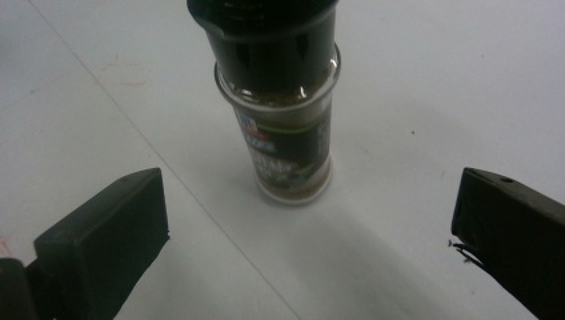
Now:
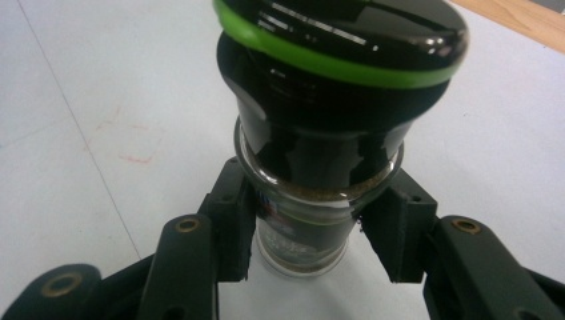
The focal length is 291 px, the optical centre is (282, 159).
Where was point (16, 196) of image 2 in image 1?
[52, 118]
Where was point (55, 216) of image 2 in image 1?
[81, 125]
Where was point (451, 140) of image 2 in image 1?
[370, 37]
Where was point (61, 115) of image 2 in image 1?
[74, 66]
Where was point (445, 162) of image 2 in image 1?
[365, 51]
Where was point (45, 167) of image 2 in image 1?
[69, 98]
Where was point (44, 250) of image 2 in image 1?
[77, 143]
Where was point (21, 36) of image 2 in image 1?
[33, 20]
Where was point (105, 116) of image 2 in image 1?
[108, 61]
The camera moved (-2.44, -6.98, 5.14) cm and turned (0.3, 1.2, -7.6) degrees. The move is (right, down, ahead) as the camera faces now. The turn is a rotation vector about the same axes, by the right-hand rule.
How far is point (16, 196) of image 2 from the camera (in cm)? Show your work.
Match in image 1: (52, 118)
Lens distortion: small
With the camera's turn undone = (52, 118) rotated by (-0.3, -1.2, 7.6) degrees = (50, 88)
Parallax in y = 88 − 196 = -108 px
Pixels from centre = 88 − 159 = -71 px
Depth = (focal length × move down − pixels from centre × move ahead) ÷ parallax = (291 × (-6.98) − (-71) × 5.14) ÷ (-108) = (-2031.18 − (-364.94)) ÷ (-108) = -1666.24 ÷ (-108) = 15.4 cm
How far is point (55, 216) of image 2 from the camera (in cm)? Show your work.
Match in image 1: (81, 125)
Lens distortion: small
With the camera's turn undone = (81, 125) rotated by (-0.3, -1.2, 7.6) degrees = (78, 99)
Parallax in y = 99 − 216 = -117 px
Pixels from centre = 99 − 159 = -60 px
Depth = (focal length × move down − pixels from centre × move ahead) ÷ parallax = (291 × (-6.98) − (-60) × 5.14) ÷ (-117) = (-2031.18 − (-308.4)) ÷ (-117) = -1722.78 ÷ (-117) = 14.7 cm
